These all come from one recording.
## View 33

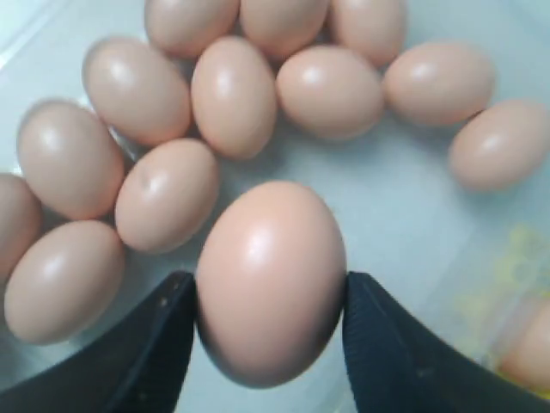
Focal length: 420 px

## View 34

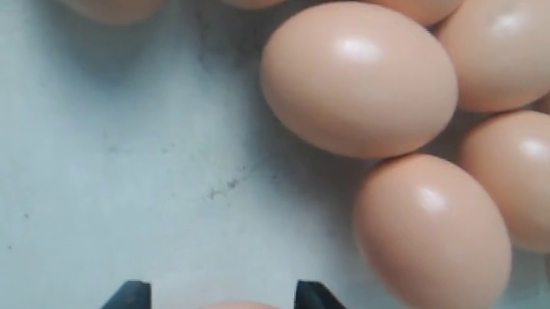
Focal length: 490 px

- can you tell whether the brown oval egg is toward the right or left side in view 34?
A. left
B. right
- B
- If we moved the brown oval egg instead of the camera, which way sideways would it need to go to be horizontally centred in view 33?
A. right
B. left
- A
